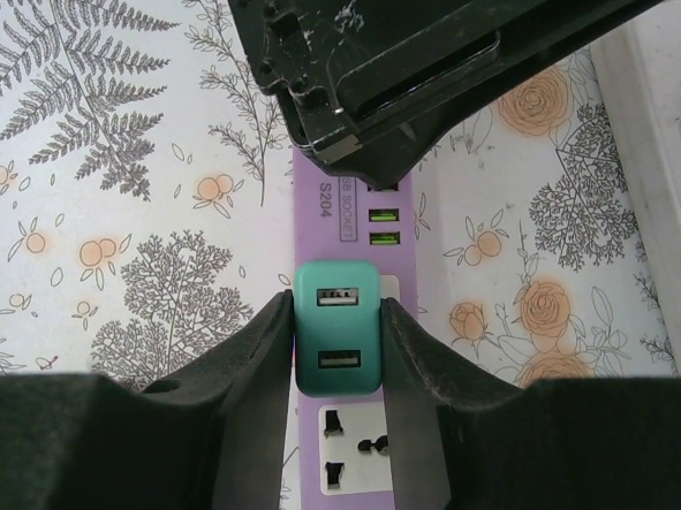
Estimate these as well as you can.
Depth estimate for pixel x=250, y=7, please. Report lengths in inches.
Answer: The camera is 4.0 inches from pixel x=250, y=7.
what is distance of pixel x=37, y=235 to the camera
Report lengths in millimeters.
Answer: Looks like 202 millimeters.
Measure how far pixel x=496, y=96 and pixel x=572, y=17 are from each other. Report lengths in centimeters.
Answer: Approximately 3.7 centimeters.
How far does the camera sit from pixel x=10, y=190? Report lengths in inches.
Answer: Close to 7.9 inches.
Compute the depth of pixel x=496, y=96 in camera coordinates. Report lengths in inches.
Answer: That's 5.0 inches.
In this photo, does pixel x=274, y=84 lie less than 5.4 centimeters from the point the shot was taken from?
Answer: no
